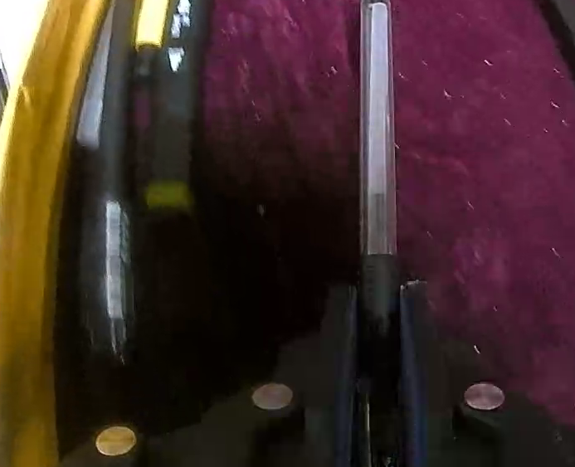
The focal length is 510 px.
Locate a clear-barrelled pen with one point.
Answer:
[376,119]

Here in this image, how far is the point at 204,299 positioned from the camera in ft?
0.443

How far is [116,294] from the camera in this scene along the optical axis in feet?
0.418

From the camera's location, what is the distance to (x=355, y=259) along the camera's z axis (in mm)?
140

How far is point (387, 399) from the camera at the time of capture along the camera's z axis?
10.6 centimetres

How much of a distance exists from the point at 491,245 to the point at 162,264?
0.306ft

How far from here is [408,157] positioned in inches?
5.85

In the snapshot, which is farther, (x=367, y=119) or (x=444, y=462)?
(x=367, y=119)

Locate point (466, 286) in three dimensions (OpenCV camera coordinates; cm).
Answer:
(5.0, 1.6, 13.8)

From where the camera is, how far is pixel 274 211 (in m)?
0.143

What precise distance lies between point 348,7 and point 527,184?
0.280 feet

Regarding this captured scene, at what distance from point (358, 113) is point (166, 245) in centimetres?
6.9

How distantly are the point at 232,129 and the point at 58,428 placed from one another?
9.8 cm

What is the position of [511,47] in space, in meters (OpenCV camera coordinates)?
(0.079, -0.066, 0.161)

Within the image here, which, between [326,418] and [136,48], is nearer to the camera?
[326,418]

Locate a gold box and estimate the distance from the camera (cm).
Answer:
[45, 85], 11.4 cm

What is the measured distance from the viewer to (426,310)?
10.1 centimetres

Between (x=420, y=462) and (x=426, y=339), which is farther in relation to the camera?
(x=426, y=339)

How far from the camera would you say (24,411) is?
9.8 cm
